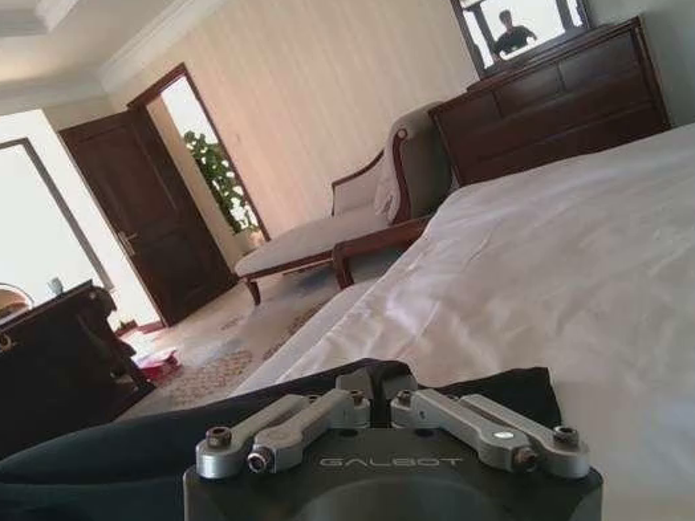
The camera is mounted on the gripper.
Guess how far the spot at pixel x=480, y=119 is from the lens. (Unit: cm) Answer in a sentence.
The spot at pixel x=480, y=119 sits 299.8 cm from the camera.
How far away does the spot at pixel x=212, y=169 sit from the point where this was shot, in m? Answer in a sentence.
The distance between the lens and the spot at pixel x=212, y=169 is 5.485 m.
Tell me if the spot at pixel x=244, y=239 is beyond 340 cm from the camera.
yes
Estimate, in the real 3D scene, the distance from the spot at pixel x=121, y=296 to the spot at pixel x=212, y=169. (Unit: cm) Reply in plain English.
Straight-line distance, the spot at pixel x=121, y=296 to the spot at pixel x=212, y=169: 159.2 cm.
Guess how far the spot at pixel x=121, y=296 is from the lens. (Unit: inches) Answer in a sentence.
Along the camera's viewing axis, the spot at pixel x=121, y=296 is 199.0 in out.
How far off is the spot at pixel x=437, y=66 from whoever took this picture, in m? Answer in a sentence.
The range from the camera to the spot at pixel x=437, y=66 is 3.475 m.
